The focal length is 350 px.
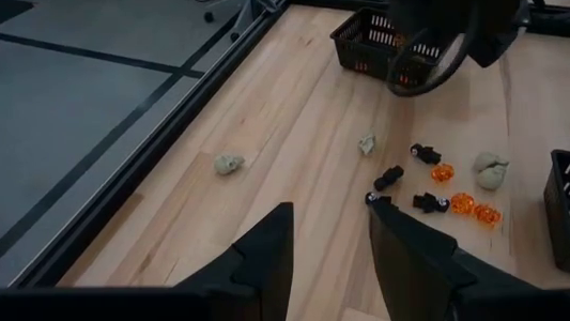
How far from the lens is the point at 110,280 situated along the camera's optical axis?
1.048ft

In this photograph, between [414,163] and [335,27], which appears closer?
[414,163]

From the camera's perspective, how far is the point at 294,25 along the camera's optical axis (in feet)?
2.059

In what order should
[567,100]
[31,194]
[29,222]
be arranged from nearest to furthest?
[567,100], [29,222], [31,194]

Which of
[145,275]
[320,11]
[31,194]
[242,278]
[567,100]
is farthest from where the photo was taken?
[31,194]

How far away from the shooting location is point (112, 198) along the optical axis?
0.365 m

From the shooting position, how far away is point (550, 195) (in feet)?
1.033

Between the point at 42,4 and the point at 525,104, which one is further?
the point at 42,4

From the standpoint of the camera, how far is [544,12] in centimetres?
55.2

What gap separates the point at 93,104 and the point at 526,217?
206.0 cm

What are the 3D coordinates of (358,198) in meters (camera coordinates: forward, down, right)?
(0.358, 0.040, 0.078)

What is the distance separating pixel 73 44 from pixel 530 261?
278.7cm

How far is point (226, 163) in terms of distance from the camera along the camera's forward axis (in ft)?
1.266

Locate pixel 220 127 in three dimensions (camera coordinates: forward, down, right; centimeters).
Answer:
(45.2, -4.2, -8.2)

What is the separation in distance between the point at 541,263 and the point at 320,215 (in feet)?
0.674

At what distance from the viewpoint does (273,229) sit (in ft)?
0.275

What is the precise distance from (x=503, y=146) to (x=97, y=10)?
3109 mm

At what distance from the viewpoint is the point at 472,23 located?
256 millimetres

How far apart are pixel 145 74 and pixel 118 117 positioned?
386 mm

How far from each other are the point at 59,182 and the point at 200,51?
1.116 meters

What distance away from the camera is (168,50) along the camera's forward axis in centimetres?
225.0

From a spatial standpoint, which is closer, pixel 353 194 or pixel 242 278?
pixel 242 278

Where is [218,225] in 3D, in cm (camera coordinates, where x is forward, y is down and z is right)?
(35.0, 6.4, -6.5)
